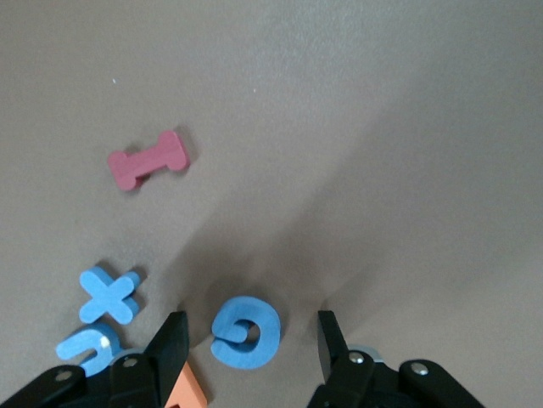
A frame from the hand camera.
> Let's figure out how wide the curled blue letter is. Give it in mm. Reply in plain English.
A gripper closing on the curled blue letter needs an opening of about 31 millimetres.
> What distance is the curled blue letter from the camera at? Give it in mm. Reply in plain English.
Looking through the camera, the curled blue letter is about 148 millimetres away.
